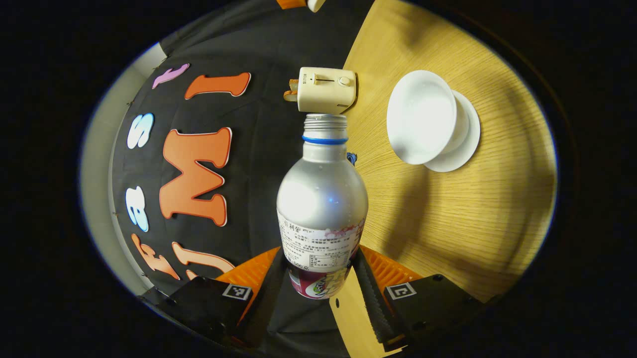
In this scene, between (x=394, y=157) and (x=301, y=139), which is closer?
(x=394, y=157)

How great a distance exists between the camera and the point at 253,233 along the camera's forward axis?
0.468 m

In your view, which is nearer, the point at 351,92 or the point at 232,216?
the point at 351,92

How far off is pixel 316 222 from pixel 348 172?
3.5cm

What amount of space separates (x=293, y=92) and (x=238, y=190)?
1.286 feet

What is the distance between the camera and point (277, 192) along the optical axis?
1.642 feet

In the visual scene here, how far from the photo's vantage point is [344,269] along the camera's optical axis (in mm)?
105

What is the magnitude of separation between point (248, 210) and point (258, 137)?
0.283 meters

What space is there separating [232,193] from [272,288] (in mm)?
457

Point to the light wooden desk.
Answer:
(463, 214)

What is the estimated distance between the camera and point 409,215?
0.543 feet

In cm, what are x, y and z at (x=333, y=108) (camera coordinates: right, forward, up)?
(4.6, 42.6, 24.8)

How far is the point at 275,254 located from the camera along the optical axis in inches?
4.67

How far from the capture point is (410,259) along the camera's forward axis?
14.4 centimetres

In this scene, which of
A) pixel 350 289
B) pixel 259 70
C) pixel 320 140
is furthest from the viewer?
pixel 259 70

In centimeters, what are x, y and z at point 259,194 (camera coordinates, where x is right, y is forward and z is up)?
(-18.9, 48.5, -4.4)

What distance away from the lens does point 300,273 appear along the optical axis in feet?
0.339

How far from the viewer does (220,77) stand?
39.0 centimetres
